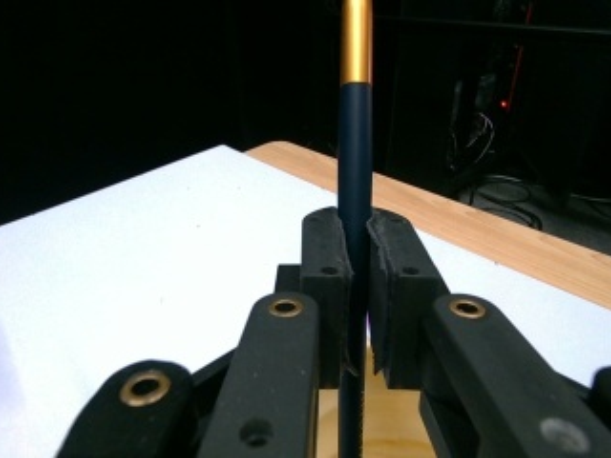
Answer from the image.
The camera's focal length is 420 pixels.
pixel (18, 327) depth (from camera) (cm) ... 31.0
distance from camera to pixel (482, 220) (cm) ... 41.6
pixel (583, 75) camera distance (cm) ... 134.5
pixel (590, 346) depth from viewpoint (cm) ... 25.3
